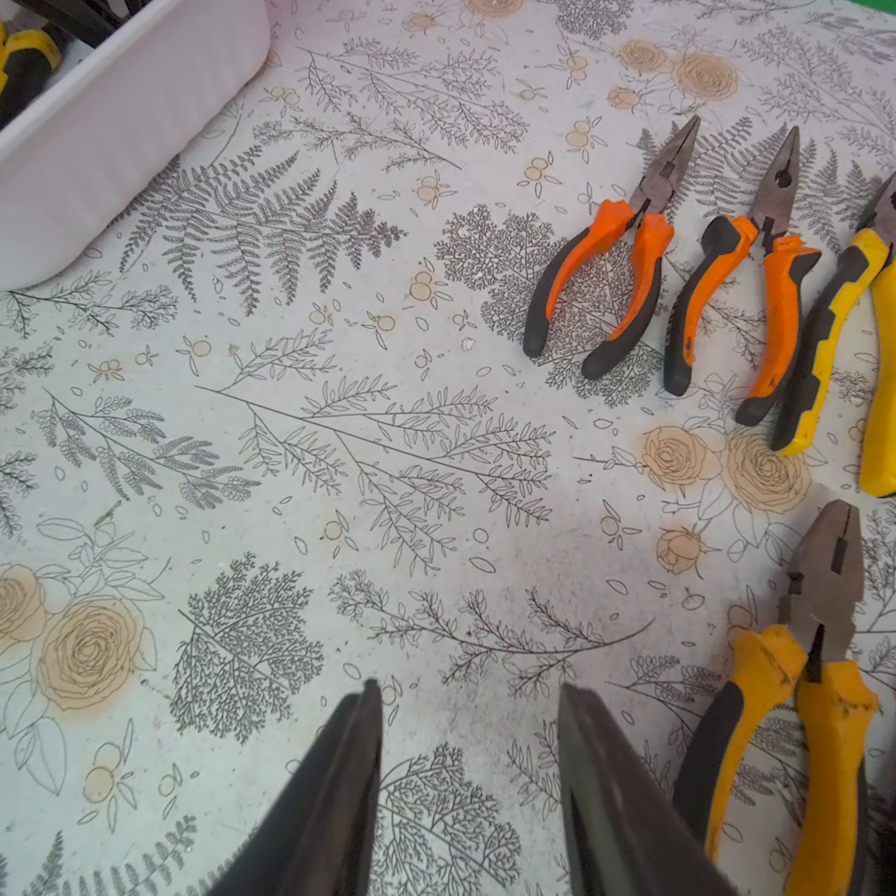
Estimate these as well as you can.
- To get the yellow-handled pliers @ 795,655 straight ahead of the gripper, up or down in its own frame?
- Down.
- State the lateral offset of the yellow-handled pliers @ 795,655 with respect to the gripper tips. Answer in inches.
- 4.7 in to the right.
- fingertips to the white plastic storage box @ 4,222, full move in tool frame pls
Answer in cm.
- 20.3 cm to the left, 6.9 cm up and 17.2 cm forward.
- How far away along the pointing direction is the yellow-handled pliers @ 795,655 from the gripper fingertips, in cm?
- 6.8 cm.
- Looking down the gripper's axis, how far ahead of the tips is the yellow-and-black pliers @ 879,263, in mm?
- 193 mm.
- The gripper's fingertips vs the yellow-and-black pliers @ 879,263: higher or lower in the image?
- Lower.
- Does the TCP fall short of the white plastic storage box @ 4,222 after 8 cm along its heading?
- Yep.
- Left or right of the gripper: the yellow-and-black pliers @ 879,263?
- Right.
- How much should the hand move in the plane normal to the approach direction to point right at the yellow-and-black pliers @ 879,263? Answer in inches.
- 7.9 in to the right and 2.0 in up.
